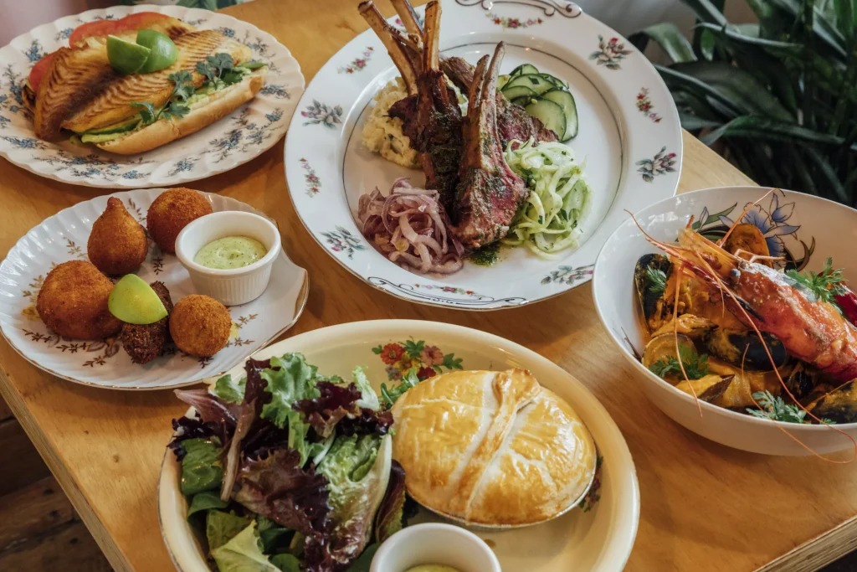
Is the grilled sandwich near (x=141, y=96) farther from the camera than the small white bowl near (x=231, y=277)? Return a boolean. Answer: True
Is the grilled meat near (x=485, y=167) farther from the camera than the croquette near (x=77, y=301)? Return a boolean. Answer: True
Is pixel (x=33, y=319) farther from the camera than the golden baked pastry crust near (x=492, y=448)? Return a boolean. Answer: True
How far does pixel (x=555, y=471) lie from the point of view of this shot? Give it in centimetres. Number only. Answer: 55.3
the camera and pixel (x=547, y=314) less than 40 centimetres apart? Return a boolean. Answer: False
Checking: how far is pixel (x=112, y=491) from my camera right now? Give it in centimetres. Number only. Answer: 60.5
